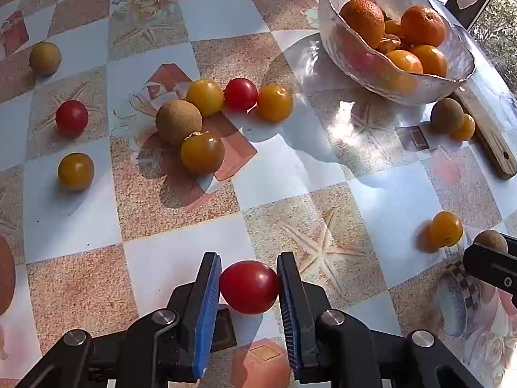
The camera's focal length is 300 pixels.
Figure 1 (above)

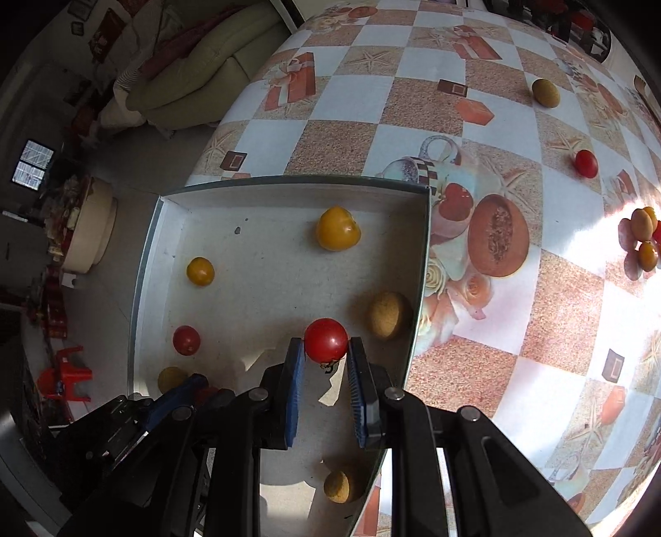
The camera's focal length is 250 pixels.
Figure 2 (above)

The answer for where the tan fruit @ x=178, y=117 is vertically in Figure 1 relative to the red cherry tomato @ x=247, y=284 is up.
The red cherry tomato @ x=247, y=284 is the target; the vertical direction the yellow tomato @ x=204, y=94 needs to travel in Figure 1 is down.
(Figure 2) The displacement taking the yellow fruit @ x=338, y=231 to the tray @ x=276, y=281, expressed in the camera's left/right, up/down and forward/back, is 0.039 metres to the left, 0.026 metres down and 0.030 metres forward.
